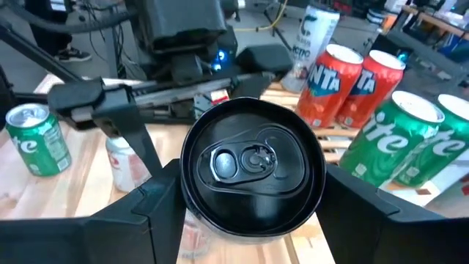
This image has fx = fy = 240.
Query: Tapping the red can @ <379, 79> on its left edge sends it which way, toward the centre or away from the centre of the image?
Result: away from the centre
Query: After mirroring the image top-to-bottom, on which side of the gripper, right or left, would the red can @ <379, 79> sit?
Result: right
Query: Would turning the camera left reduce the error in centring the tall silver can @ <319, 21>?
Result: no
